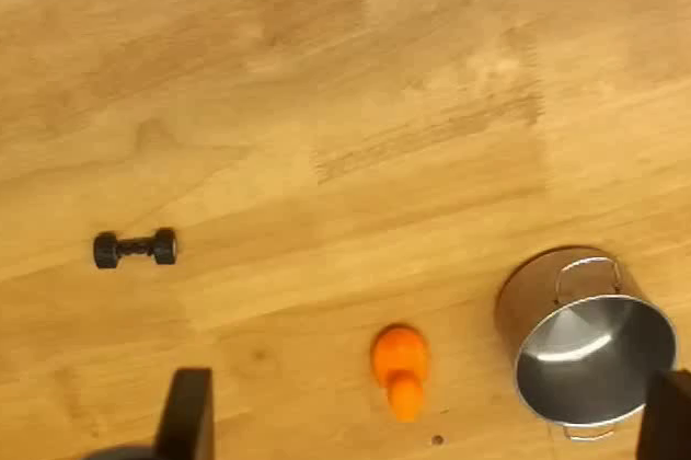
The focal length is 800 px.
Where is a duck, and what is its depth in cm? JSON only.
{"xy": [399, 363], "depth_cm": 52.1}
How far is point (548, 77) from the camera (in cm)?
44.8
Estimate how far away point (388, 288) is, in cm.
52.3
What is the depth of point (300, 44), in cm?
44.0
